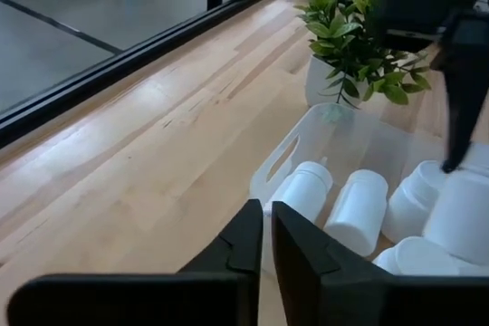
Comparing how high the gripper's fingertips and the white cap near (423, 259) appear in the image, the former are higher.
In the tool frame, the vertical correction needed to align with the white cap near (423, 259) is 2.5 inches down.
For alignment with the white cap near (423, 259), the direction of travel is right.
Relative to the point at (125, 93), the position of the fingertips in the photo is lower.
